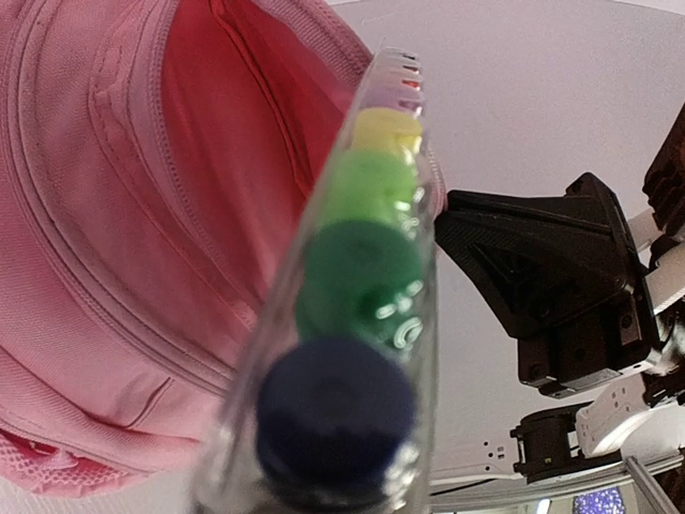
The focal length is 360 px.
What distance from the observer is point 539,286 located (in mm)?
145

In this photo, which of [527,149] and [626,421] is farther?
[527,149]

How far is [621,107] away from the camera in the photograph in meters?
0.515

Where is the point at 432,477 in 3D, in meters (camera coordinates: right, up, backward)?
(0.137, -0.311, -0.422)

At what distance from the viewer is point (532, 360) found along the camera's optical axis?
0.150 m

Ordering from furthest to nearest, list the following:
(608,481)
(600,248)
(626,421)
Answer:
(608,481), (626,421), (600,248)

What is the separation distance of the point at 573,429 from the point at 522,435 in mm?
67

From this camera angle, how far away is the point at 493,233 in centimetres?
13.2

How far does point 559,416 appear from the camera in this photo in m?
0.372

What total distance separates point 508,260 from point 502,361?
1.848ft

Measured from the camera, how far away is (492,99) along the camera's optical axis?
0.568 metres

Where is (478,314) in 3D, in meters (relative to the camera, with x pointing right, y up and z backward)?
(0.261, -0.114, -0.612)

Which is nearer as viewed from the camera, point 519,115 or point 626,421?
point 626,421

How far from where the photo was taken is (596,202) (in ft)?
0.454

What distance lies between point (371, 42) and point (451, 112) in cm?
19.6

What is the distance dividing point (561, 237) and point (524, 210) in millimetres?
18

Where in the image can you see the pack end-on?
[358, 322]

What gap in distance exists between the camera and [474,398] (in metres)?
0.632
